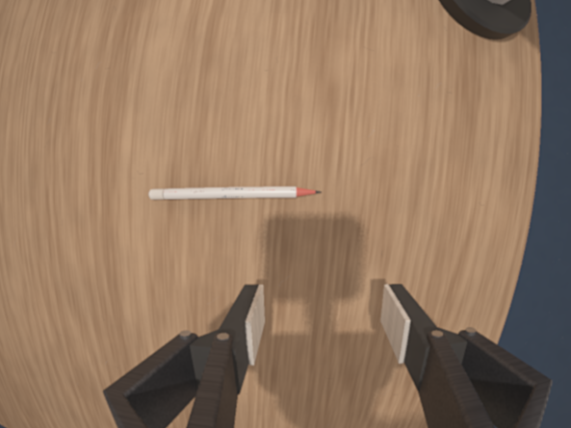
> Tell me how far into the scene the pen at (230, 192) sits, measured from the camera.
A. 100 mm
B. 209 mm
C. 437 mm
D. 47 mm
B
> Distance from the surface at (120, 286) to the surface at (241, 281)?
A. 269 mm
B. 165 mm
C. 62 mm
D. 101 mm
D
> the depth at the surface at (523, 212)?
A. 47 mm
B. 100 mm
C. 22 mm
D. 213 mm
D
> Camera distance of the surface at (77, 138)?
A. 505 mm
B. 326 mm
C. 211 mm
C
